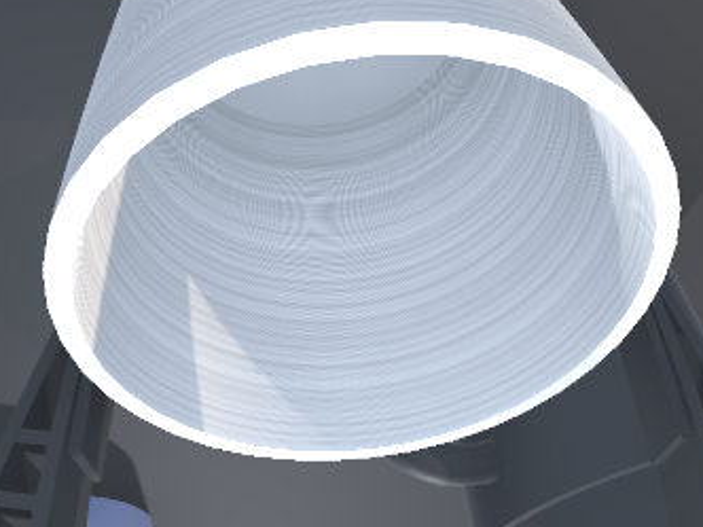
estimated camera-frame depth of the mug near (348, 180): 142mm.
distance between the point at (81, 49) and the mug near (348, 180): 67mm.
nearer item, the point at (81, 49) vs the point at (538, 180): The point at (538, 180).
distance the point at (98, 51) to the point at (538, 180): 98mm.
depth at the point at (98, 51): 139mm.
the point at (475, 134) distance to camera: 129mm.
